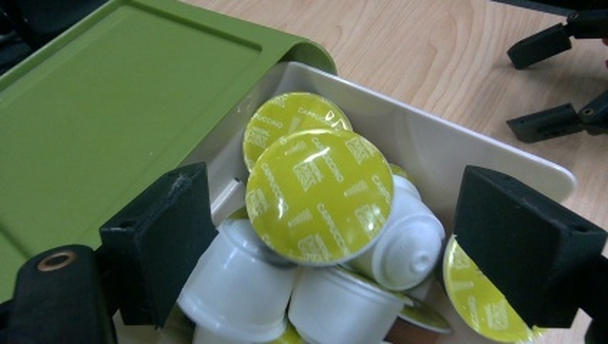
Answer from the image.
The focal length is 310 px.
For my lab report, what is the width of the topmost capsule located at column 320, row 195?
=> 5.2 cm
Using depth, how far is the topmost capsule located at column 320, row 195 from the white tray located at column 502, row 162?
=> 7.3 cm
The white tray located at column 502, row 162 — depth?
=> 12.0 cm
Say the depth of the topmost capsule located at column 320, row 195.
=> 11.0 cm
